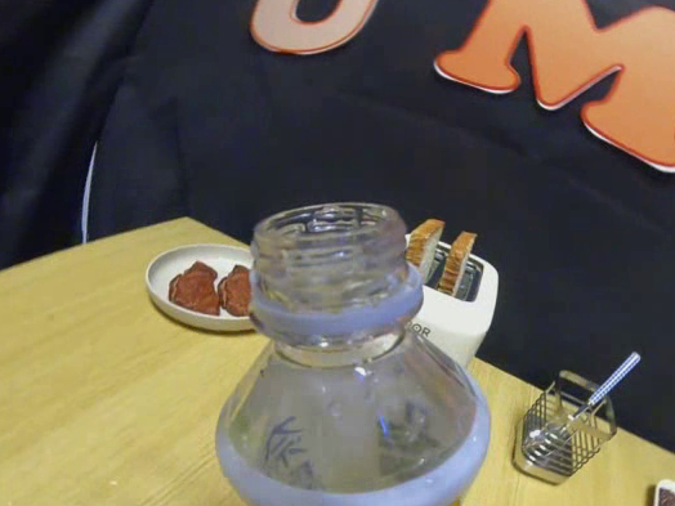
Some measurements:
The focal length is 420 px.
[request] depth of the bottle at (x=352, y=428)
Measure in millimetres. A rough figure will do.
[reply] 73 mm
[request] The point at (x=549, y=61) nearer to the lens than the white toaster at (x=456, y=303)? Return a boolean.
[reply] false
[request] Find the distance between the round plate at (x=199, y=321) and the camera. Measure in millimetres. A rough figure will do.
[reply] 477 mm
